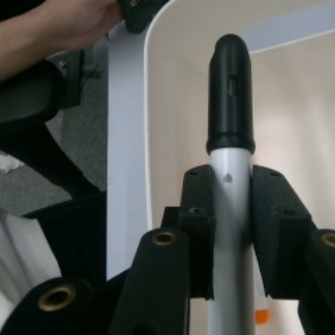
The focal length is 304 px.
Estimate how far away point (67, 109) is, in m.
1.314
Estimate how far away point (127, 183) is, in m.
0.306
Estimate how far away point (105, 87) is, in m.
1.308
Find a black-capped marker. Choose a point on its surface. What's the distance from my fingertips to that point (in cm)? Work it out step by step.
Where the fingertips would meet: pixel (224, 185), depth ~ 11.2 cm
Black-capped marker: pixel (229, 105), depth ~ 11.0 cm
Ahead = object depth - fingertip depth = 11.0 - 11.2 = -0.2 cm
Right of the fingertips ~ 0.2 cm
Down from the fingertips ~ -2.9 cm
Straight-line distance = sqrt(ahead**2 + right**2 + down**2) = sqrt((-0.2)**2 + 0.2**2 + (-2.9)**2) = 2.9 cm
